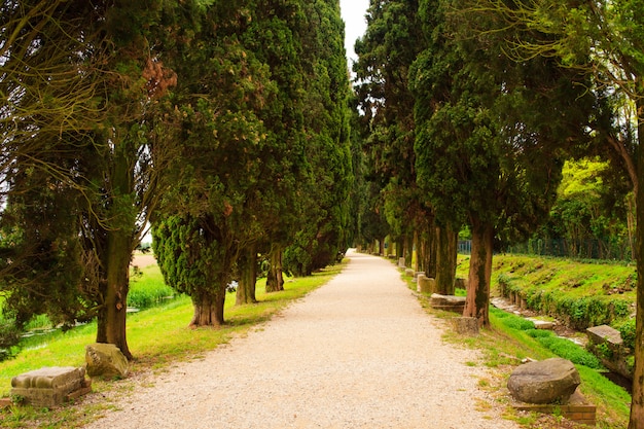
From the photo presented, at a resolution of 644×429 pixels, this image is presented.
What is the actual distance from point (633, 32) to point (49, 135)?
209 inches

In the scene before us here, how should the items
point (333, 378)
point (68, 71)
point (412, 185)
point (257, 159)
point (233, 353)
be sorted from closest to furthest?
point (68, 71) < point (333, 378) < point (233, 353) < point (257, 159) < point (412, 185)

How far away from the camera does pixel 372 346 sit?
10727 mm

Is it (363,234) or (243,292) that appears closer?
(243,292)

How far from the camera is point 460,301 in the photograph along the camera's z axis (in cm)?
1585

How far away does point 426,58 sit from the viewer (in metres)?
14.6

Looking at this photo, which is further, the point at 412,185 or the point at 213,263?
the point at 412,185

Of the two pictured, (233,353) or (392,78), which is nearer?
(233,353)

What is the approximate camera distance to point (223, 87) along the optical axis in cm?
1041

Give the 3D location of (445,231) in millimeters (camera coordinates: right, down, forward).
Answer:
(3937, 555, 18109)

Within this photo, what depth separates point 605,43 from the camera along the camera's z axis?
5.03m

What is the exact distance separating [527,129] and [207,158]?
602 centimetres

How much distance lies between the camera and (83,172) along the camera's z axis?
7000 mm

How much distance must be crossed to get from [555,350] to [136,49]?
538 inches

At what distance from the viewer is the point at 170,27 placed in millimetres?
7129

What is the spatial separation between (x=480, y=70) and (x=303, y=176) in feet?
22.2

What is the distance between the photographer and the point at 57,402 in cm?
670

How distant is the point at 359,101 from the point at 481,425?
594 inches

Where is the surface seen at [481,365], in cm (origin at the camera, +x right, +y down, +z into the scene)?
(246, 233, 878)

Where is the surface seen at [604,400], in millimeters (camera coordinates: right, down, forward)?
(4349, 2868, 8781)

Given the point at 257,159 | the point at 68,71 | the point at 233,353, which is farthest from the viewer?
the point at 257,159

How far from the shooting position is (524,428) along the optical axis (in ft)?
18.8

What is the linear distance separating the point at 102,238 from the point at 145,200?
0.95 metres
